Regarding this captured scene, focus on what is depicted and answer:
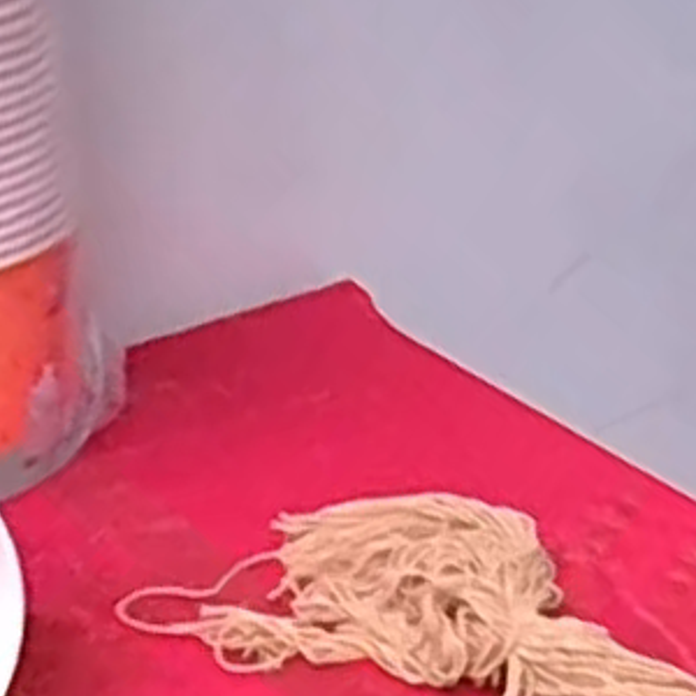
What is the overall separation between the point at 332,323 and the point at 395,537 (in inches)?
11.08

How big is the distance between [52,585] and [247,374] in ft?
0.809

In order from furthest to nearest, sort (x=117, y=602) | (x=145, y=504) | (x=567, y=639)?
1. (x=145, y=504)
2. (x=117, y=602)
3. (x=567, y=639)

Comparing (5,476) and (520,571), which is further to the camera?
(5,476)

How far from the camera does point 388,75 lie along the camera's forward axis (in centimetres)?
193.6

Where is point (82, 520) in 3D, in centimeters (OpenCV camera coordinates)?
(-13.8, 9.0, 71.1)

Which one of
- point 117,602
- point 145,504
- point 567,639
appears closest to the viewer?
point 567,639

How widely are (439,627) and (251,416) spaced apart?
29.4 centimetres

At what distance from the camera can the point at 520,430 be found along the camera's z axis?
78.9 centimetres

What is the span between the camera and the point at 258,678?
579 millimetres

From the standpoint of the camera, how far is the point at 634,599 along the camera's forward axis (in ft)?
2.010

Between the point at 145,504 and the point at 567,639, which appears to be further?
the point at 145,504

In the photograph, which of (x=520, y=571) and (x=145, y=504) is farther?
(x=145, y=504)

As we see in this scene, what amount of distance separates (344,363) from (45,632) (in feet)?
1.027

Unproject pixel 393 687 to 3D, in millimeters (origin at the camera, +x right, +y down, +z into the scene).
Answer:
(19, 145, 569)

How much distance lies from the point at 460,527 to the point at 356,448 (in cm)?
16.5

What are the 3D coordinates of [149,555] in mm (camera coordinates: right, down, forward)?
(-99, 104, 682)

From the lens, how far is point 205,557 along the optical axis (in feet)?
2.257

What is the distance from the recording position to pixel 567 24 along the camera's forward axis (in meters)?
1.704

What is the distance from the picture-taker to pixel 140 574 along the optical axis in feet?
2.182

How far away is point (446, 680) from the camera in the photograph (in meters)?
0.553

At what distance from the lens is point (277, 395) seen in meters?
0.839

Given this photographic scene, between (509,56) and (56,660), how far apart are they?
1.361 m
